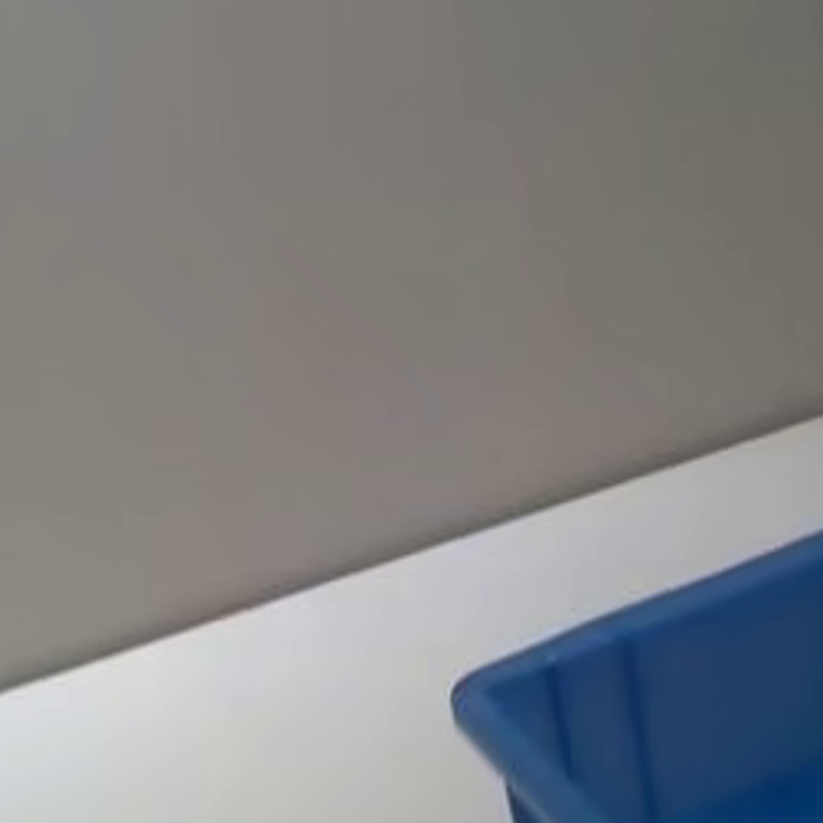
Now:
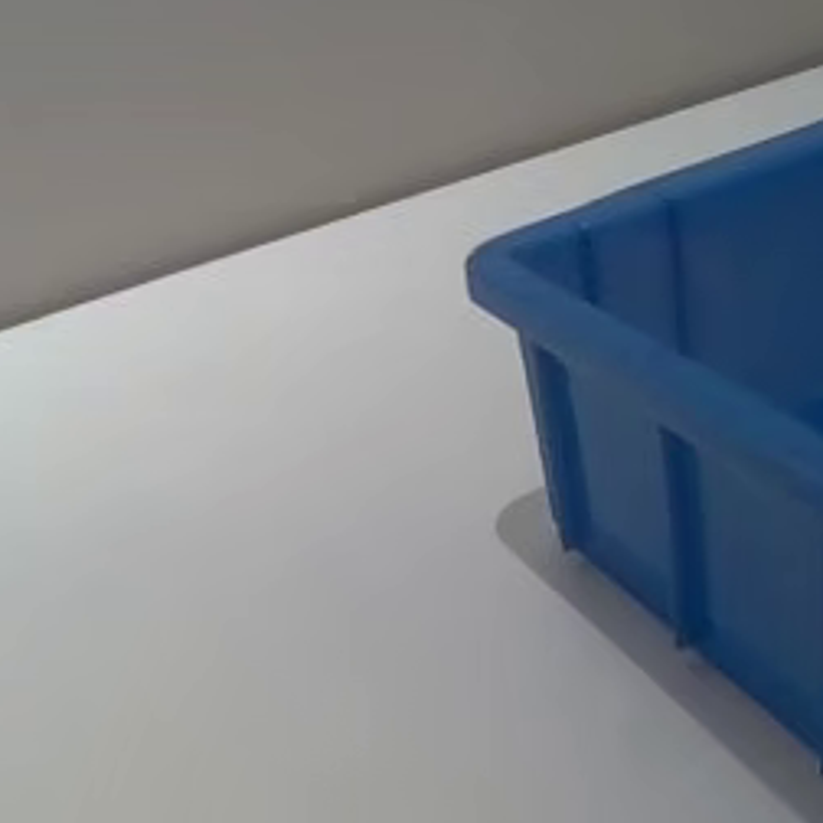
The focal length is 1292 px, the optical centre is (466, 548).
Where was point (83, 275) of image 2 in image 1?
[165, 614]
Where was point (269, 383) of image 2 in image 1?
[313, 732]
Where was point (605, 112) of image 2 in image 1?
[626, 459]
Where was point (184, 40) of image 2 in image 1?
[258, 420]
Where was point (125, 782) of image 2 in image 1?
out of view
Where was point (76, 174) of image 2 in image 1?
[163, 531]
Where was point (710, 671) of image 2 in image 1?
out of view
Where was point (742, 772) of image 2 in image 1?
out of view
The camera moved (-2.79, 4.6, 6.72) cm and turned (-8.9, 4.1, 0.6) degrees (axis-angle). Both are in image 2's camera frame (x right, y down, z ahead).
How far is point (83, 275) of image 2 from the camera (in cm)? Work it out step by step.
In image 1: (165, 614)
Lens distortion: small
Without the rotation = (165, 614) rotated by (8.9, -4.1, -0.6) degrees = (64, 416)
Parallax in y = 416 - 275 = 141 px
Pixels from centre = 416 - 548 = -132 px
Depth = (focal length · move down - pixels from centre · move ahead) / parallax = (1292 · 4.6 - (-132) · 6.72) / 141 = (5943.2 - (-887.04)) / 141 = 6830.24 / 141 = 48.4 cm
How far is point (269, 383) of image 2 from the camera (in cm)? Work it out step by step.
In image 1: (313, 732)
Lens distortion: small
Without the rotation = (313, 732) rotated by (8.9, -4.1, -0.6) degrees = (221, 533)
Parallax in y = 533 - 383 = 150 px
Pixels from centre = 533 - 548 = -15 px
Depth = (focal length · move down - pixels from centre · move ahead) / parallax = (1292 · 4.6 - (-15) · 6.72) / 150 = (5943.2 - (-100.8)) / 150 = 6044 / 150 = 40.3 cm
